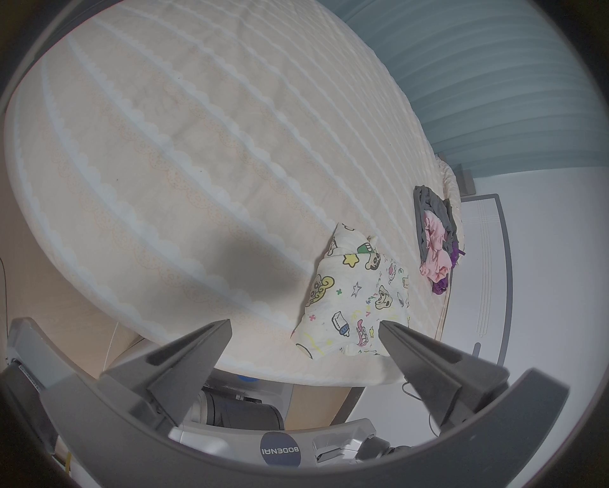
Find the distance between the spot at pixel 218,251 and the camera.
Options: 2 in | 4 in | 6 in
6 in
The spot at pixel 326,218 — depth?
Options: 2 in | 3 in | 10 in | 5 in
10 in
Say the depth of the spot at pixel 213,333.
Options: 1 in | 3 in
3 in
which is nearer, the spot at pixel 350,362 or the spot at pixel 305,358
Options: the spot at pixel 305,358 | the spot at pixel 350,362
the spot at pixel 305,358
Distance of the spot at pixel 285,254 from the lens?
Options: 8 in | 32 in | 64 in | 16 in
8 in
